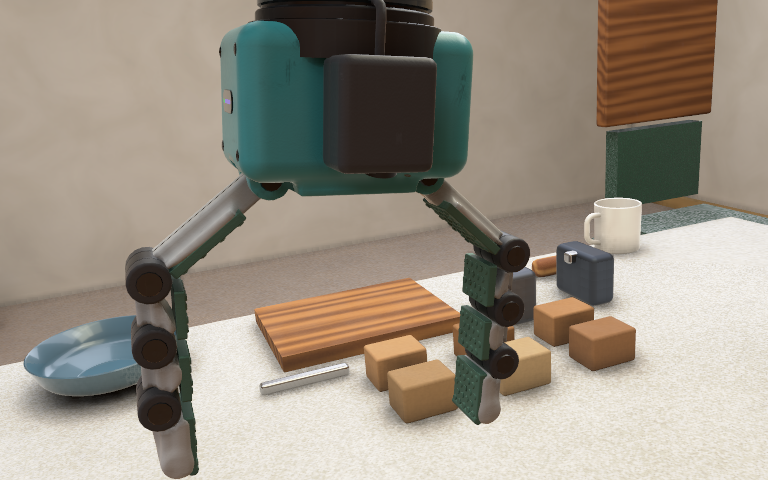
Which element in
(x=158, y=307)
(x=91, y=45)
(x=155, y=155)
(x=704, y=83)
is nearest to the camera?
(x=158, y=307)

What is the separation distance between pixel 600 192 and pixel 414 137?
16.233ft

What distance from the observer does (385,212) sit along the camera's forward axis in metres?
4.30

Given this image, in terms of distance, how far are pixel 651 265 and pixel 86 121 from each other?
10.315ft

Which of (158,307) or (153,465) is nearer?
(158,307)

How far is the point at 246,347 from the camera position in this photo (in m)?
1.08

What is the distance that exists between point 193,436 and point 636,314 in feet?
3.21

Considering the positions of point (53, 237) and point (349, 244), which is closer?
point (53, 237)

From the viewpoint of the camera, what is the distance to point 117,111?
3586 millimetres

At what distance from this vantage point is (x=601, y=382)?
88.8 cm

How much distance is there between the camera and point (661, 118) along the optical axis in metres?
2.26

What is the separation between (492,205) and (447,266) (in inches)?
40.82

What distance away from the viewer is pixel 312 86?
0.21 m

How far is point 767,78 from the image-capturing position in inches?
148.40

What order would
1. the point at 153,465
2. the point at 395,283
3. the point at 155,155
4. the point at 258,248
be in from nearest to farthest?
the point at 153,465
the point at 395,283
the point at 155,155
the point at 258,248

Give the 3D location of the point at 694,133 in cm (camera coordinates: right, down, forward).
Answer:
(108.2, -37.1, 231.9)

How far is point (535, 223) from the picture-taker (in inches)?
174.05

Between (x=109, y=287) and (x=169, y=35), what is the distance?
144.3 cm

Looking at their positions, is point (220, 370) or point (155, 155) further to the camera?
point (155, 155)

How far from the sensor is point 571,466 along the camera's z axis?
72.0 cm

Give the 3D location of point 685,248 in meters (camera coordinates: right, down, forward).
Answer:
(0.633, 0.018, 1.399)

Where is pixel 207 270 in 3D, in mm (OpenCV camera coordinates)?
(-1049, 181, 3959)

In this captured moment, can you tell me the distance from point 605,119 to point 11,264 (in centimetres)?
310.2
